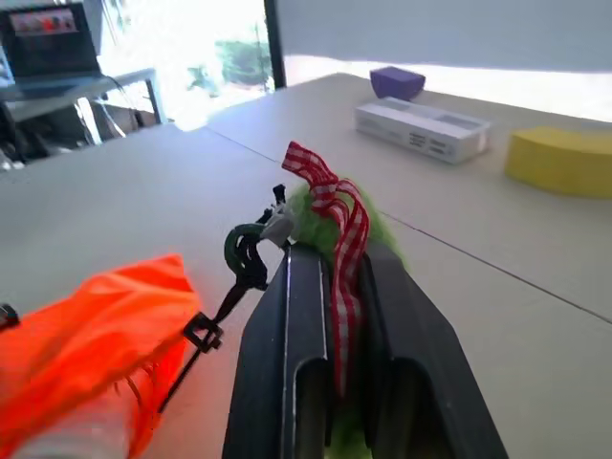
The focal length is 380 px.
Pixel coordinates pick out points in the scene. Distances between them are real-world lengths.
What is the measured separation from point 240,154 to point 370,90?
1.172ft

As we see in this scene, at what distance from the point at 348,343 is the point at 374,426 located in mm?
14

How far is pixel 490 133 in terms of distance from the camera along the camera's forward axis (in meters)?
0.499

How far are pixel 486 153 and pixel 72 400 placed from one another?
50.4 cm

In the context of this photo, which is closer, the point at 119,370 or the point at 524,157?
the point at 119,370

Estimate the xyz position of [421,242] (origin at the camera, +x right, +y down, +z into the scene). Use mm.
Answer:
(111, 12, 356)

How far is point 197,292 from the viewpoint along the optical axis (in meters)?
0.335

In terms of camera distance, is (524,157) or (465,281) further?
(524,157)

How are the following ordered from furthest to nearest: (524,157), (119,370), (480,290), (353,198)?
(524,157) → (480,290) → (119,370) → (353,198)

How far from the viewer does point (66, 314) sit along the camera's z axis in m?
0.260

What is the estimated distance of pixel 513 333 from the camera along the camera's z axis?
0.261 metres

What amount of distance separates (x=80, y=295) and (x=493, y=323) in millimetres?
301

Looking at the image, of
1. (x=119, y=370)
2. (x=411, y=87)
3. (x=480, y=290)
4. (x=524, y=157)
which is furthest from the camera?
(x=411, y=87)

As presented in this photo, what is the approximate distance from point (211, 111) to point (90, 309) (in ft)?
1.962

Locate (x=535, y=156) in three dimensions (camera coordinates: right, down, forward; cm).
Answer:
(25.6, -8.0, 41.4)

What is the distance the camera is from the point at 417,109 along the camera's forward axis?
1.810 feet

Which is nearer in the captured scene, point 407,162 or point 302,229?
point 302,229

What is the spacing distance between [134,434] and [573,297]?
308 millimetres

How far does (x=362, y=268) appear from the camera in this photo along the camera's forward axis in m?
0.072

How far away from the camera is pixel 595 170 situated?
1.269 feet

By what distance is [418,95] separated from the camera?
712 millimetres

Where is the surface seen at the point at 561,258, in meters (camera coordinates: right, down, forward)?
(0.216, 0.024, 0.315)

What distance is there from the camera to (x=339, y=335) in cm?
6.5
